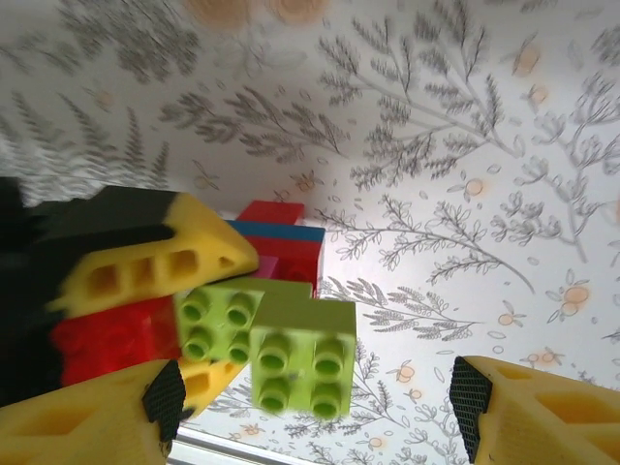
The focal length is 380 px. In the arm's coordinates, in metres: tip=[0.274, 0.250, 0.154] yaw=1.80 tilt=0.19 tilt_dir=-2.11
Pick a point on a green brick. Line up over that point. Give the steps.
Green brick: at (216, 314)
Spot straight below the gripper: (324, 337)
Offset right in the image: about -0.040 m
Offset up in the image: about -0.006 m, ignoring height (the point only appears above the landing spot because of the viewpoint)
Image right, in the arm's axes = (cos(yaw), sin(yaw)) = (cos(1.80), sin(1.80)) = (-0.227, 0.974)
Image up, in the arm's axes = (-sin(yaw), cos(yaw)) = (-0.974, -0.227)
Move = offset right * image right + offset up * image up = -0.040 * (-0.227, 0.974) + (-0.006) * (-0.974, -0.227) = (0.015, -0.038) m
New position = tip + move = (0.274, 0.250) + (0.015, -0.038) = (0.289, 0.212) m
Length of the move = sqrt(0.015^2 + (-0.038)^2) = 0.041 m
Lined up already (within 0.02 m)? 0.041 >= 0.02, so no
